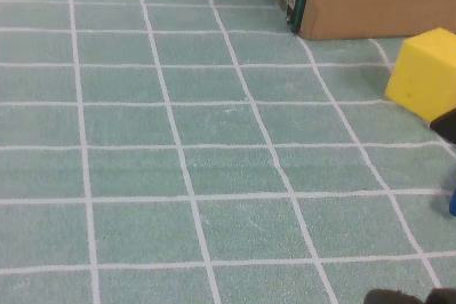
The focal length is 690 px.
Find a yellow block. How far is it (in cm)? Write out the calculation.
Location: (438, 64)
Edges: (411, 110), (455, 35)
Size in pixels = sqrt((455 - 411)^2 + (110 - 35)^2) = 87 px
Actual size: about 4.8 cm
Distance = focal length * actual size / size in pixels = 690 * 4.8 / 87 = 38.1 cm
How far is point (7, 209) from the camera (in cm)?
32.3
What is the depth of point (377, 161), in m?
0.365
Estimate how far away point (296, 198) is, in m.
0.338
